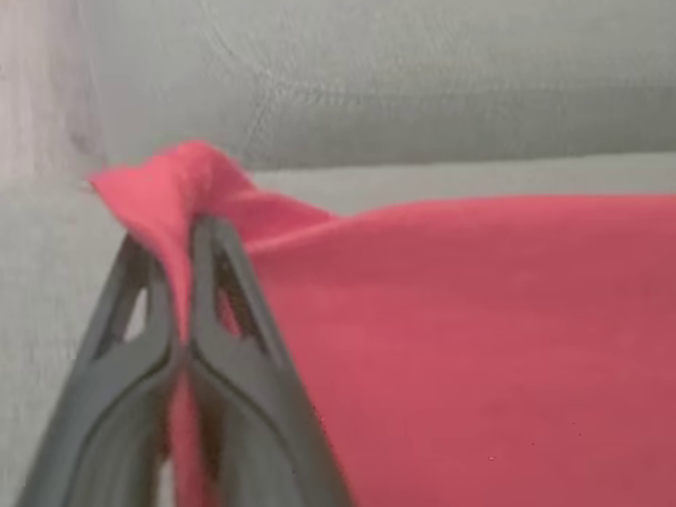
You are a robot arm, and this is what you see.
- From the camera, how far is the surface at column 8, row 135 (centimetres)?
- about 89.9 cm
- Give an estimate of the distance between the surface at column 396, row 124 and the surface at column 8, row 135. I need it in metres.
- about 0.606 m
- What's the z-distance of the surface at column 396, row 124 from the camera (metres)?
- about 0.484 m
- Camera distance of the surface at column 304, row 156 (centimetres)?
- about 46.8 cm
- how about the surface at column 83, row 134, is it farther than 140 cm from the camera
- no
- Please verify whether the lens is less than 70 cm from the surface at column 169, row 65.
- yes
